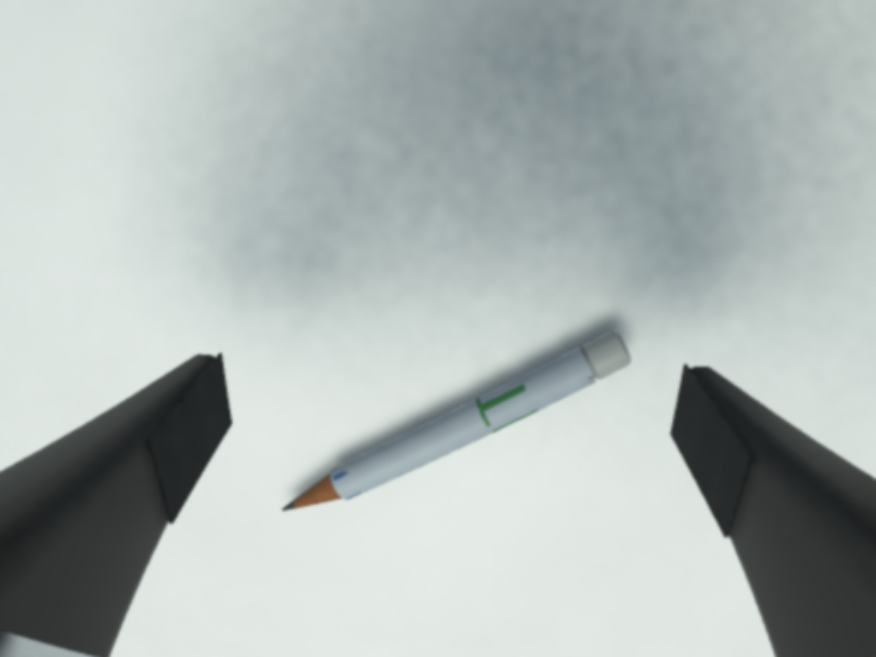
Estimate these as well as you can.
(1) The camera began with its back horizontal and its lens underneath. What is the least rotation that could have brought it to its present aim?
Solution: 15 deg
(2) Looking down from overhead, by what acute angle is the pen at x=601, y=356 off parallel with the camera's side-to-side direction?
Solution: 29 deg
